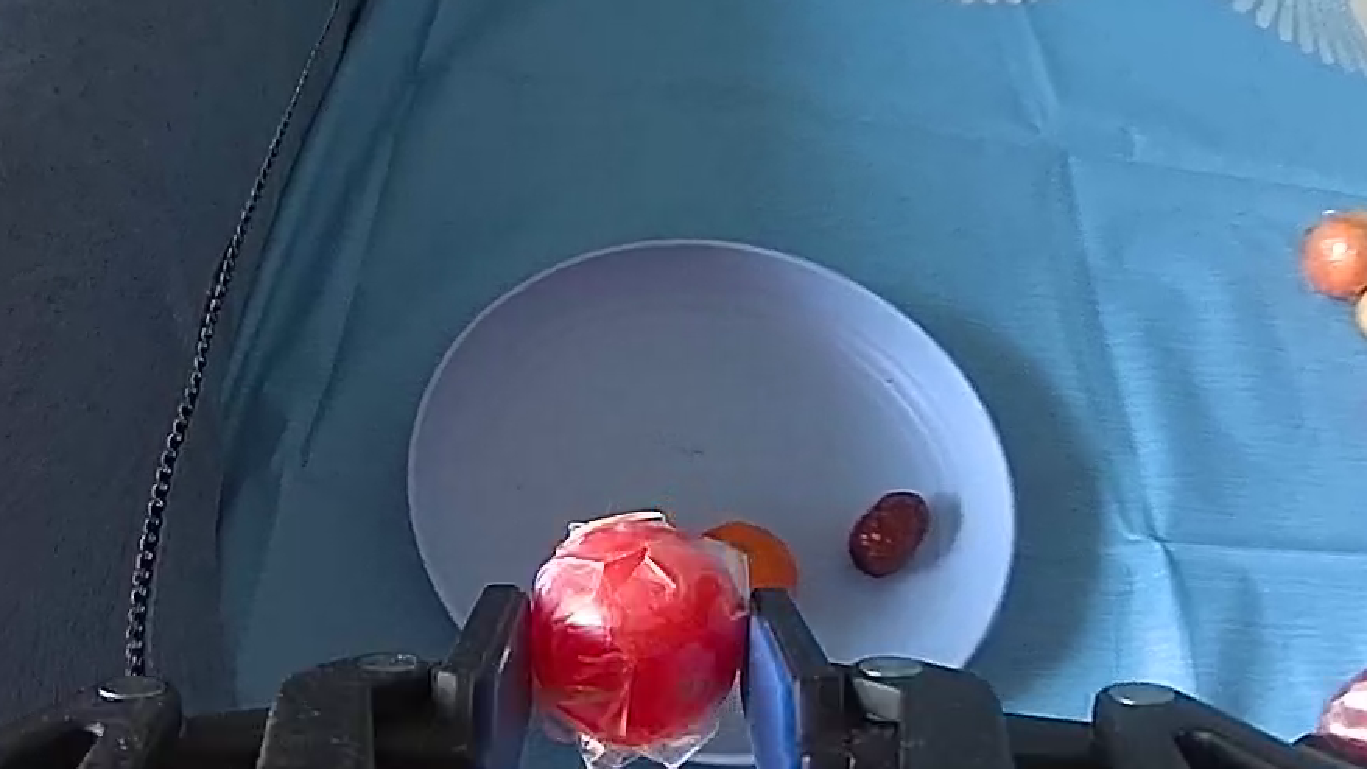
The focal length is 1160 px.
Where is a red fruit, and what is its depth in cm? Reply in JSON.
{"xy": [637, 610], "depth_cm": 13.7}
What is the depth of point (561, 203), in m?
0.47
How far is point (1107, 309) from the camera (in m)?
0.47
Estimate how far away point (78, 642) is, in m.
0.26
